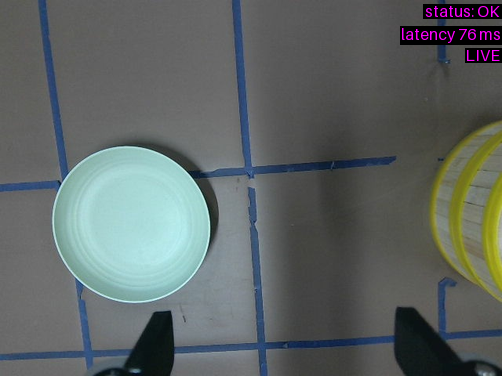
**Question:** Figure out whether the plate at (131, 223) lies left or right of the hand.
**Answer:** left

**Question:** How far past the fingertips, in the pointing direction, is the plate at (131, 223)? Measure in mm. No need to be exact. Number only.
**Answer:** 315

